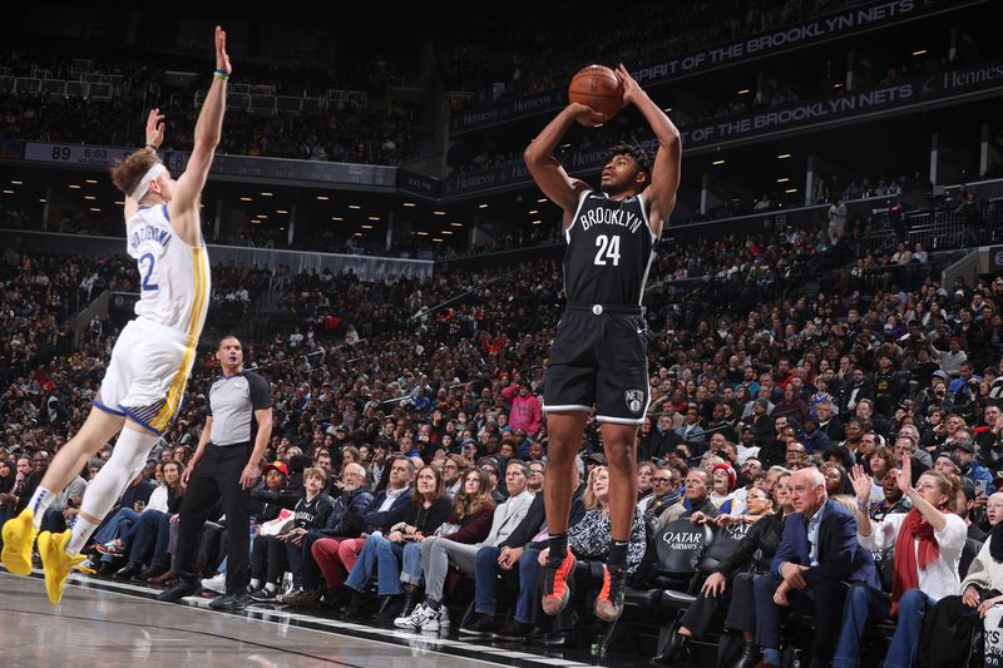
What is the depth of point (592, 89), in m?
4.93
